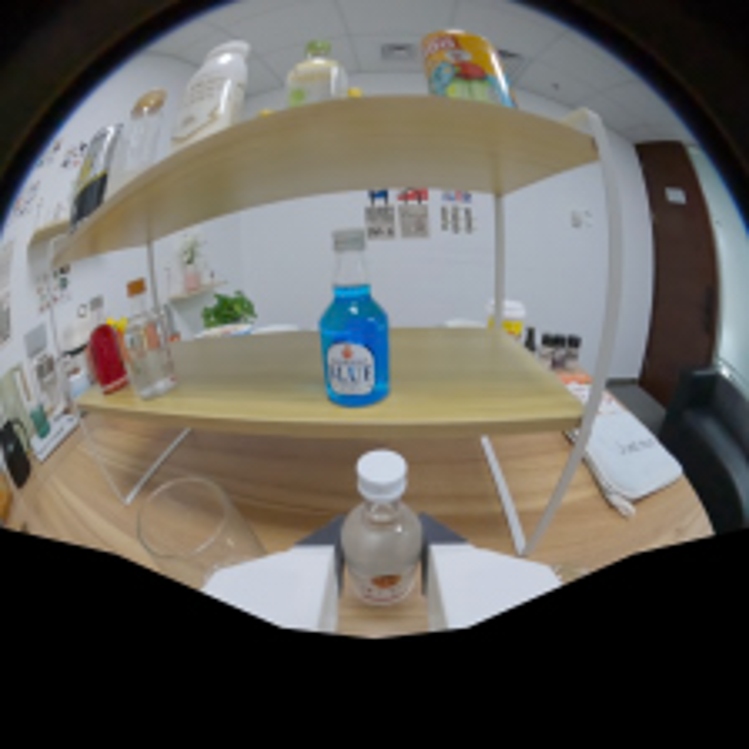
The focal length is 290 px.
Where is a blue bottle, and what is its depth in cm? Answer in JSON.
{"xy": [356, 339], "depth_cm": 15.1}
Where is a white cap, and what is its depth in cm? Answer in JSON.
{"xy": [382, 486], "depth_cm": 8.9}
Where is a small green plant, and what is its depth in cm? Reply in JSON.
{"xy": [229, 309], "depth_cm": 129.3}
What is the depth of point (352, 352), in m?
0.153
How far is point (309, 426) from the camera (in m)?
0.158
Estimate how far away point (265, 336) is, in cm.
33.3
